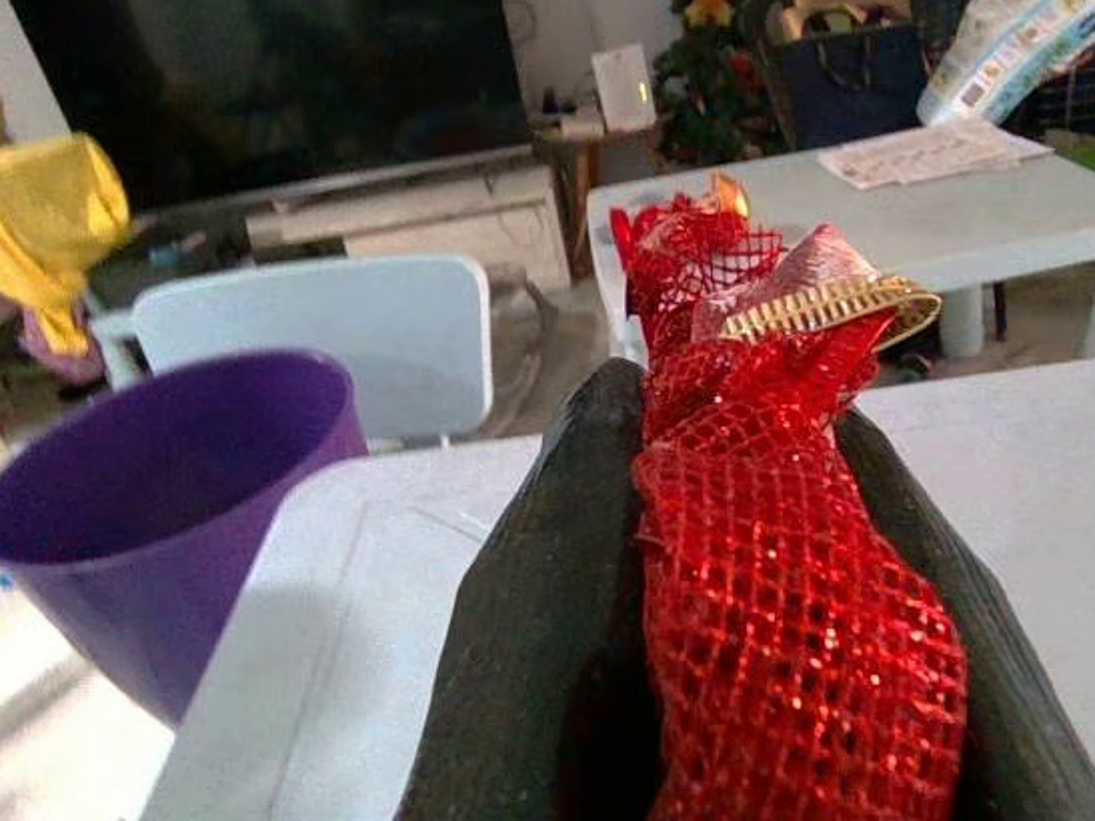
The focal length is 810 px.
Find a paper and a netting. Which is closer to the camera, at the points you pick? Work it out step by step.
Paper: pixel (953, 149), depth ≈ 126.7 cm
Netting: pixel (771, 539), depth ≈ 5.8 cm
Depths: 5.8 < 126.7
Closer to the camera: netting
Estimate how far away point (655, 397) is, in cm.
7.0
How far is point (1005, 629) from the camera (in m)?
0.06
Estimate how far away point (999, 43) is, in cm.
137.5
